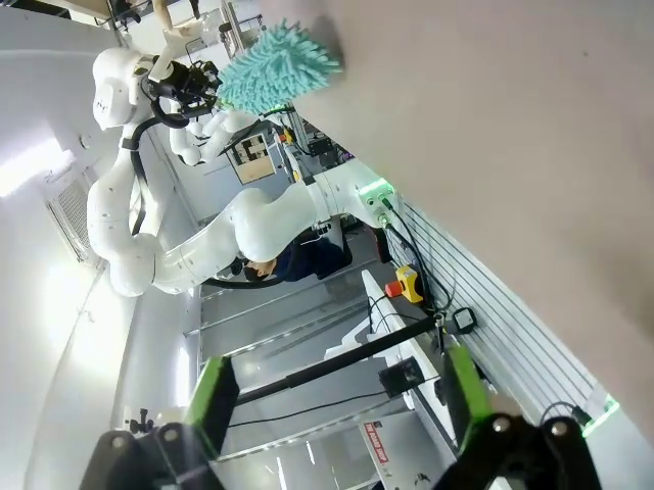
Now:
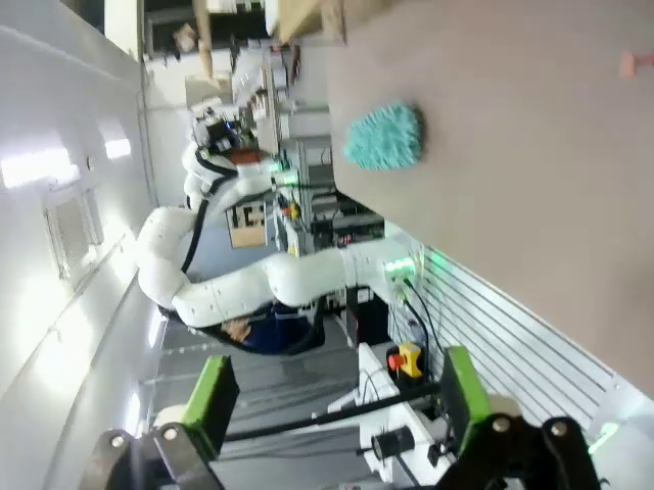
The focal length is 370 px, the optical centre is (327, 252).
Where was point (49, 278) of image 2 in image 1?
[67, 264]
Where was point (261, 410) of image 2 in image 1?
[304, 336]
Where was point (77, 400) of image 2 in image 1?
[122, 373]
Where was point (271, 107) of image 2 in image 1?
[237, 38]
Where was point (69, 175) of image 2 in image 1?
[63, 161]
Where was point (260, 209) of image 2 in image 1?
[259, 140]
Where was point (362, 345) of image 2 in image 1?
[365, 272]
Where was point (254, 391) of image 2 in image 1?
[300, 316]
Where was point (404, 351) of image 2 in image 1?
[401, 277]
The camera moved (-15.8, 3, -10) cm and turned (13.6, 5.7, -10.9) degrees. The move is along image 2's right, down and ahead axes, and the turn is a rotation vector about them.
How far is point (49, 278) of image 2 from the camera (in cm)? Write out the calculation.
Match in image 1: (67, 264)
Lens distortion: too large to triangulate
Depth by eye ≈ 203.1 cm
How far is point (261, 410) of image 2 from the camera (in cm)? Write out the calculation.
Match in image 1: (304, 336)
Lens distortion: too large to triangulate
Depth by eye ≈ 362.4 cm
